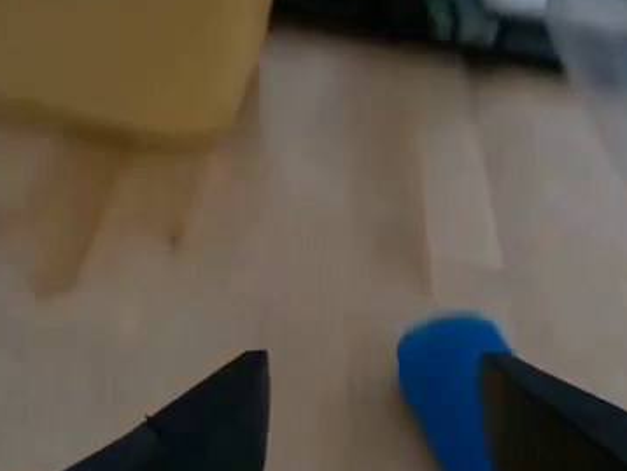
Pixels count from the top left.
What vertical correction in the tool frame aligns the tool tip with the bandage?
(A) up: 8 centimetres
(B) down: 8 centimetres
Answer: B
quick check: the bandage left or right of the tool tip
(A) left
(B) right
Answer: B
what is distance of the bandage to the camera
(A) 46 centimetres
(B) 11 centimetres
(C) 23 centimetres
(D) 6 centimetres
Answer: C
